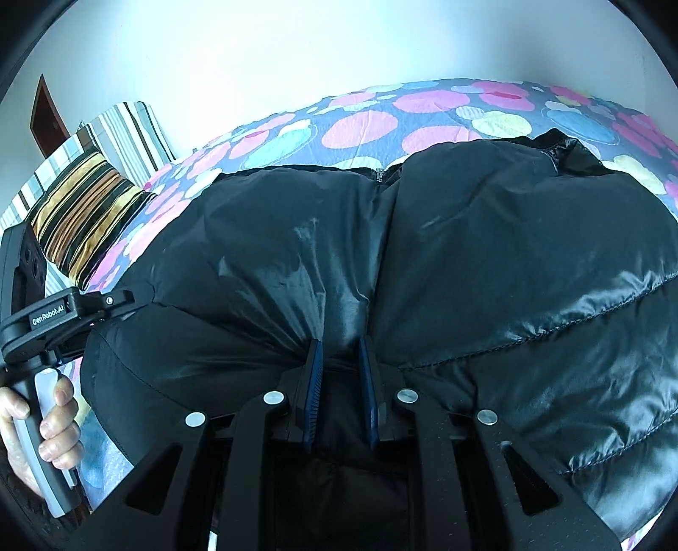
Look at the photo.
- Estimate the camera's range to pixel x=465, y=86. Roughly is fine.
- 42 cm or so.
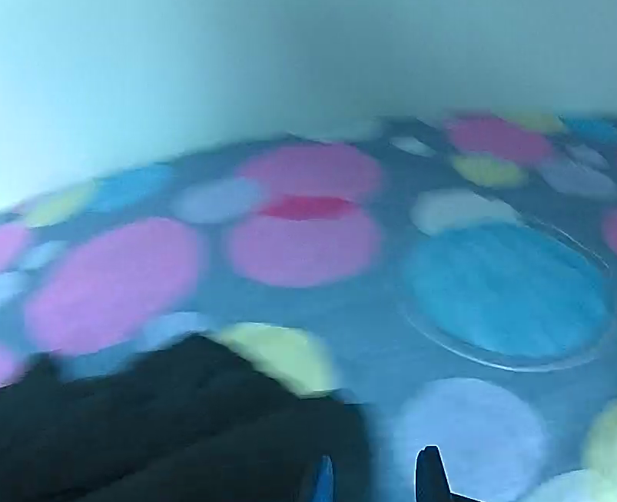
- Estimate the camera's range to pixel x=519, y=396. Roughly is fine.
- 23 cm or so.
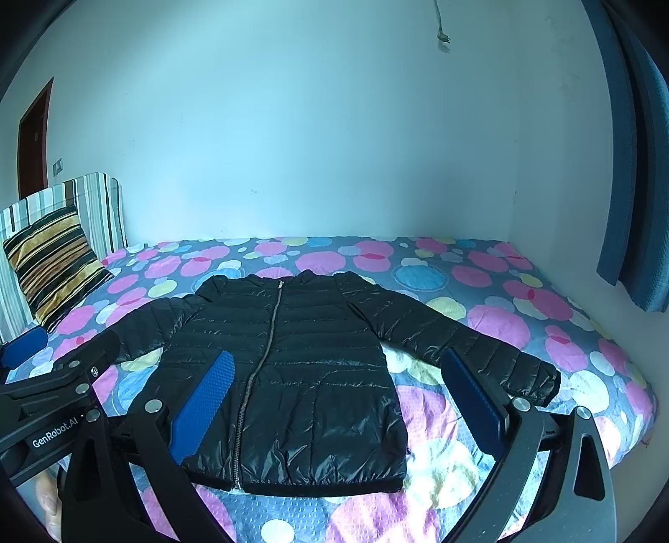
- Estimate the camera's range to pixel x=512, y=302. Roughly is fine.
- 57 cm or so.
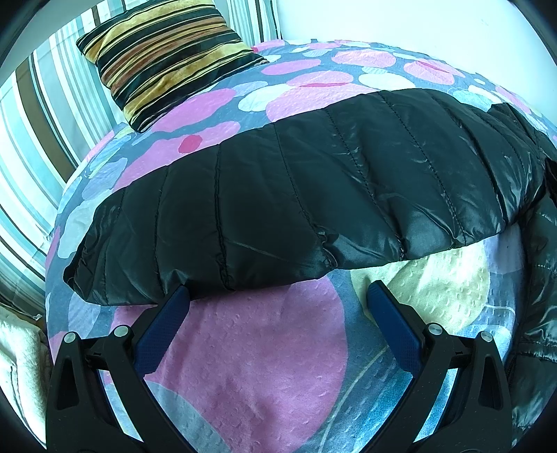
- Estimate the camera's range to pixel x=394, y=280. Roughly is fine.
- 10 cm or so.
